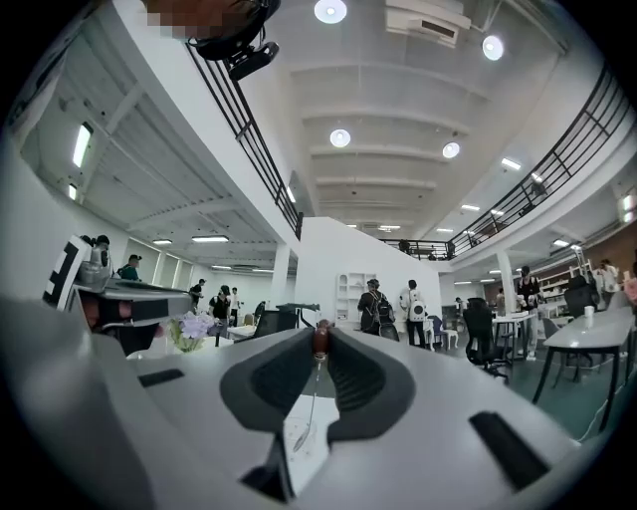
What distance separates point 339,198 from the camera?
27.932 feet

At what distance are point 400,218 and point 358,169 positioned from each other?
5.170 m

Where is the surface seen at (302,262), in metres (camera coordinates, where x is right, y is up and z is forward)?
(-0.580, -0.270, 4.711)

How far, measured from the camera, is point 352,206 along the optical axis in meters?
9.099

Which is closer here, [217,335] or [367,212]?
[217,335]

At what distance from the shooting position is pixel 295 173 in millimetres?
5649

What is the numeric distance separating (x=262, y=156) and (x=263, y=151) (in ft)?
1.096

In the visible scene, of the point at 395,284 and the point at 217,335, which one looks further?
the point at 395,284

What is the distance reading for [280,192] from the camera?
3.618 meters

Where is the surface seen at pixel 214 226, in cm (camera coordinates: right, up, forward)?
(-277.5, 71.7, 343.2)

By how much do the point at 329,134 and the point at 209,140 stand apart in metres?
5.486

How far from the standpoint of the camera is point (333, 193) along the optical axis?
8.135 m

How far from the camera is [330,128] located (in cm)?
479.7

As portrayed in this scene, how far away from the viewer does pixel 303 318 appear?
2.681 m

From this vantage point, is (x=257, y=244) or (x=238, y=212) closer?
(x=238, y=212)

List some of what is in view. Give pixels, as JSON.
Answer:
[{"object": "spoon", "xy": [301, 438]}]

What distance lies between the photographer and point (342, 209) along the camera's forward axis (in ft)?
30.951

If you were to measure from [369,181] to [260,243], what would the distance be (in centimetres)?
613.3
